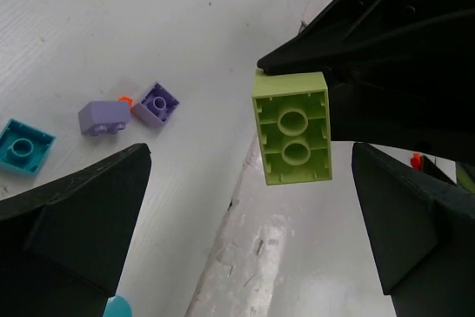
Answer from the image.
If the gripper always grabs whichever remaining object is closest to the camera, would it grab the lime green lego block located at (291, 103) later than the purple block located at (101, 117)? No
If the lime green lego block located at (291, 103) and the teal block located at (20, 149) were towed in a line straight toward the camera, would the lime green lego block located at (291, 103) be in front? Yes
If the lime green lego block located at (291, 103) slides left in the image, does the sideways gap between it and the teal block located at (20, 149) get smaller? Yes
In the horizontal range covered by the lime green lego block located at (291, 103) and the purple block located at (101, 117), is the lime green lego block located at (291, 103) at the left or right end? Right
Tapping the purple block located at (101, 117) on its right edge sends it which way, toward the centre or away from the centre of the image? Away from the centre
